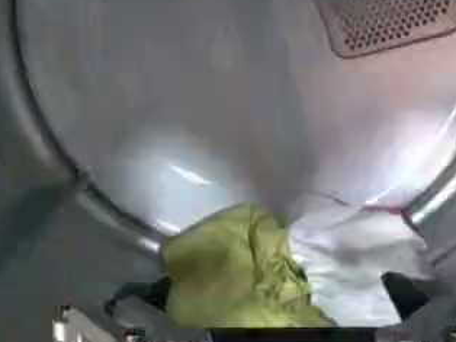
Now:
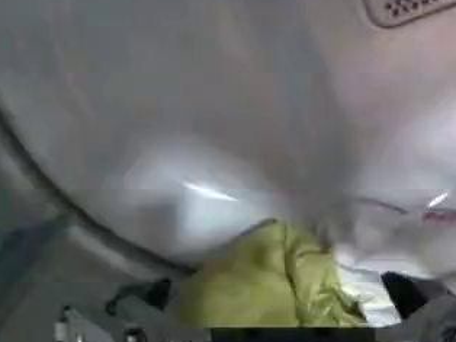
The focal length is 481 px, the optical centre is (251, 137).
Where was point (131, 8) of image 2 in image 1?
[147, 21]
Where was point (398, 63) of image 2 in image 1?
[351, 86]
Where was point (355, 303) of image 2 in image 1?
[301, 268]
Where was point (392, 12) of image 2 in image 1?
[350, 46]
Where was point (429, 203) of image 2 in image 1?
[365, 198]
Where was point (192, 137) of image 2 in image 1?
[184, 129]
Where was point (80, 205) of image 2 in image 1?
[87, 177]
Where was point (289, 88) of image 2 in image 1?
[265, 97]
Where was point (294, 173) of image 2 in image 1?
[262, 166]
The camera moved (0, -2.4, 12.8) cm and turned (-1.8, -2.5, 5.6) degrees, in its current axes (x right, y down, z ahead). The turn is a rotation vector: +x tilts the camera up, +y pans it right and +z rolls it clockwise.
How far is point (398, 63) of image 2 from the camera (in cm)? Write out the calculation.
Same point in image 1: (351, 86)
Lens distortion: small
With the camera's turn undone = (351, 86) rotated by (1.8, 2.5, -5.6) degrees = (367, 59)
Shift in x = 367 − 398 = -31 px
Pixels from centre = 367 − 251 = 116 px
Depth = (focal length × move right − pixels from centre × move ahead) / shift = (481 × 0 − 116 × 12.8) / (-31) = (0 − 1484.8) / (-31) = -1484.8 / (-31) = 47.9 cm
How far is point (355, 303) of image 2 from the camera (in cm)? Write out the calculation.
Same point in image 1: (301, 268)
Lens distortion: small
With the camera's turn undone = (301, 268) rotated by (1.8, 2.5, -5.6) degrees = (334, 246)
Shift in y = 246 − 303 = -57 px
Pixels from centre = 246 − 137 = 109 px
Depth = (focal length × move down − pixels from centre × move ahead) / shift = (481 × (-2.4) − 109 × 12.8) / (-57) = (-1154.4 − 1395.2) / (-57) = -2549.6 / (-57) = 44.7 cm
